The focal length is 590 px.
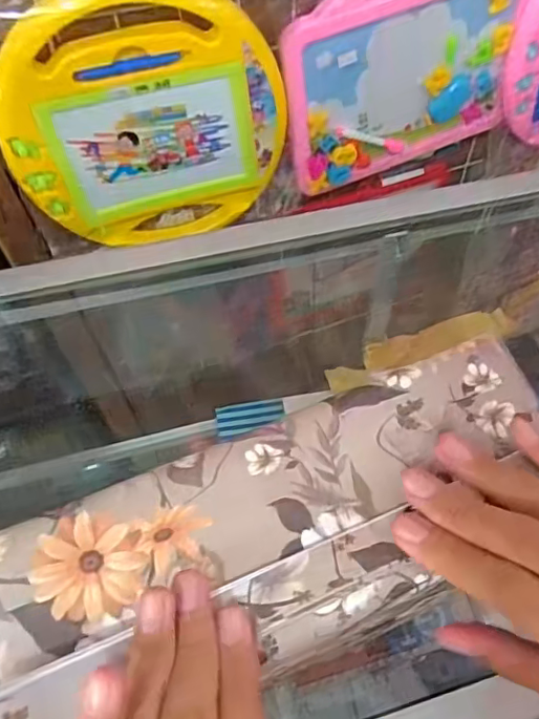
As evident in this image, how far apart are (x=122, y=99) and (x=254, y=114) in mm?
133

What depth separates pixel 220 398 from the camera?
1004 millimetres

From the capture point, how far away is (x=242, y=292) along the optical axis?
92.5 centimetres

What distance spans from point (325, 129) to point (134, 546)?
625mm

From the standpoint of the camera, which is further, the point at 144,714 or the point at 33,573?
the point at 33,573

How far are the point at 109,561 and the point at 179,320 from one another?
2.484 feet

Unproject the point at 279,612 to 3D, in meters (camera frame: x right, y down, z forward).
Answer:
(0.003, 0.082, 0.182)

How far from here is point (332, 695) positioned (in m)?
0.40

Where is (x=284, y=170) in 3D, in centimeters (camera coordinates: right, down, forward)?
(2.2, -22.7, 76.1)

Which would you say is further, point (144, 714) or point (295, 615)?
point (295, 615)

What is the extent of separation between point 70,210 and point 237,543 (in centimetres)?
57.4

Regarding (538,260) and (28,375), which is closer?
(28,375)

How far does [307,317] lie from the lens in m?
0.96

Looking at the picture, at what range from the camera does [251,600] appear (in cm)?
18.5

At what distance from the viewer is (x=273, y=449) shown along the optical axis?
21.3 centimetres

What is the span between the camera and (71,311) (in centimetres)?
88.1

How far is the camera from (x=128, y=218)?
73.7 centimetres

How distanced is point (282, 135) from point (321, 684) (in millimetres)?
566

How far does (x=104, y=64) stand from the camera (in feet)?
1.94

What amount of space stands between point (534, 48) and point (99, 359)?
712 millimetres

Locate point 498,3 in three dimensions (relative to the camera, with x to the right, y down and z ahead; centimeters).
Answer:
(25.3, -38.4, 67.3)

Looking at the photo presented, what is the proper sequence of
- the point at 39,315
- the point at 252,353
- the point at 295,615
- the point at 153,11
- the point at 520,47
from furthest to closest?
1. the point at 252,353
2. the point at 39,315
3. the point at 520,47
4. the point at 153,11
5. the point at 295,615

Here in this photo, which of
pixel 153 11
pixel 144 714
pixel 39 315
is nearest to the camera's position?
pixel 144 714
